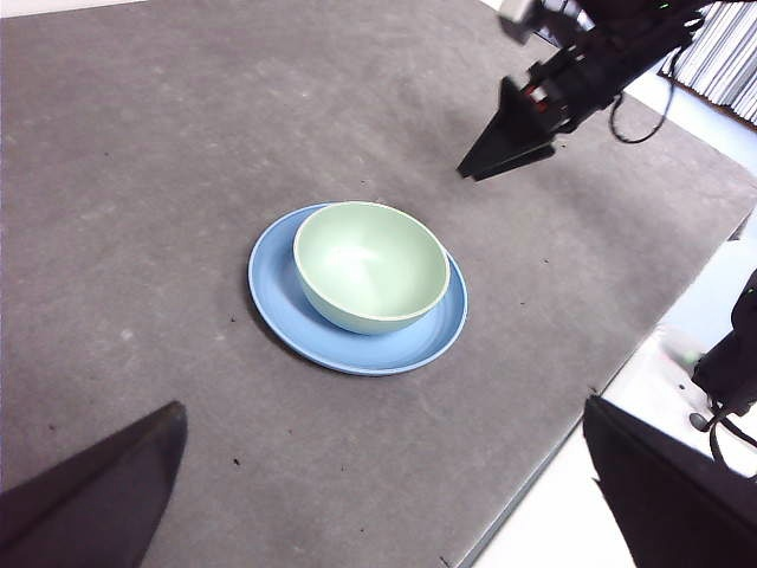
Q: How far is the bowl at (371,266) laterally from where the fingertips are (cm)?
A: That's 1.6 centimeters to the left.
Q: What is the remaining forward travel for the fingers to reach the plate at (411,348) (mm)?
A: Something like 314 millimeters.
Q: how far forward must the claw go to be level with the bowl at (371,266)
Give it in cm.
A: 38.7 centimeters in the pointing direction.
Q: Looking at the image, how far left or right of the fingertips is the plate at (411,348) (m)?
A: It comes to 0.020 meters to the right.
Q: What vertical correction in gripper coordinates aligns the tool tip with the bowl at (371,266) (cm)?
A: The gripper should go 9.4 centimeters down.
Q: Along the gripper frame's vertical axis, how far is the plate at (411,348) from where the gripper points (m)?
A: Move the gripper 0.145 meters down.
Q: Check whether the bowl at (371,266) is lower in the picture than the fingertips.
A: No.
